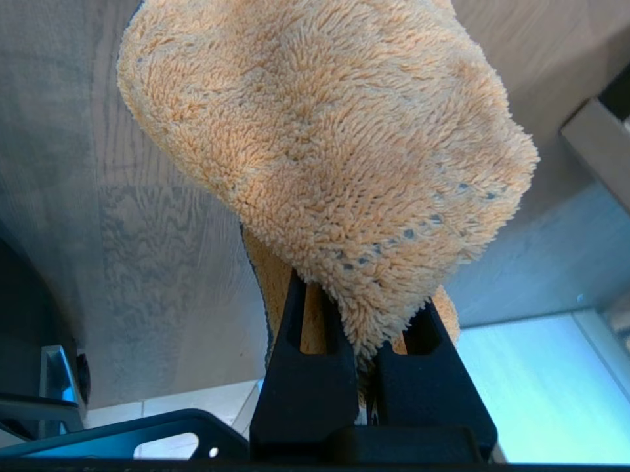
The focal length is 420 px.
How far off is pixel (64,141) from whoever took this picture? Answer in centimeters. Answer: 34.5 cm
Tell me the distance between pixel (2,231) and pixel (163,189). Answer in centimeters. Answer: 16.3 cm
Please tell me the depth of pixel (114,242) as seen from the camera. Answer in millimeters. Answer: 451 mm
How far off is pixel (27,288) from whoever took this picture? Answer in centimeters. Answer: 43.7 cm
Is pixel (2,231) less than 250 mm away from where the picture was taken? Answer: nope
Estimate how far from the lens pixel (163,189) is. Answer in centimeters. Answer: 40.7 cm
